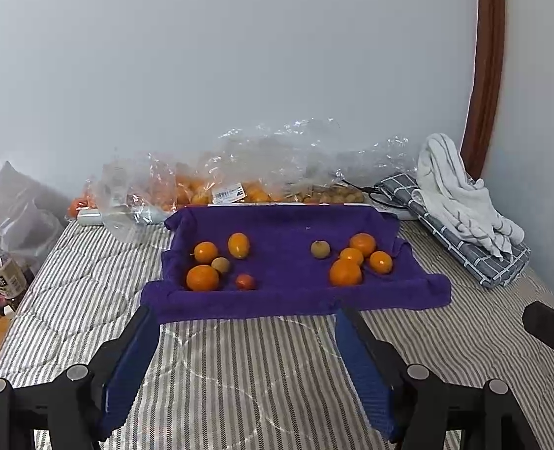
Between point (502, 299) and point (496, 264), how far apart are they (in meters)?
0.068

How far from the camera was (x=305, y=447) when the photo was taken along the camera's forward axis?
8.29 inches

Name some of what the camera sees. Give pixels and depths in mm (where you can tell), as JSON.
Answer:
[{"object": "purple towel", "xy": [282, 285]}, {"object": "striped bed", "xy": [253, 393], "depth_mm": 258}, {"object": "bottle", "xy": [4, 273], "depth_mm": 376}, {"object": "small greenish fruit", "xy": [221, 265], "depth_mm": 391}]

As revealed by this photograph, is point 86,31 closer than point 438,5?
Yes

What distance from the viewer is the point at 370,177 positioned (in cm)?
60.6

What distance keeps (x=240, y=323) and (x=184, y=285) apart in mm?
83

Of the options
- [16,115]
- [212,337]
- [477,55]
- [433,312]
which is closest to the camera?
[212,337]

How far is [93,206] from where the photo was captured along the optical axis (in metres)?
0.483

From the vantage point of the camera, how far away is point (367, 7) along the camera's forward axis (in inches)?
19.28

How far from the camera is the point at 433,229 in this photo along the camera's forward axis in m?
0.492

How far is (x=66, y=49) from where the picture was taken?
1.380 feet

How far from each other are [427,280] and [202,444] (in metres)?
0.327

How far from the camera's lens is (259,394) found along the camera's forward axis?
25.7 centimetres

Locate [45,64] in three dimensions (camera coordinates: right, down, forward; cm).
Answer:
(-46.7, -34.0, 42.2)

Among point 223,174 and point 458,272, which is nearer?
point 458,272

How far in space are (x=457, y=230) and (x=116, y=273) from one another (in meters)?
0.559

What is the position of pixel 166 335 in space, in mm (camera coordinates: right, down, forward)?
(-124, 125, 309)

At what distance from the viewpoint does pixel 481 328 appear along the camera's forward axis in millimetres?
331
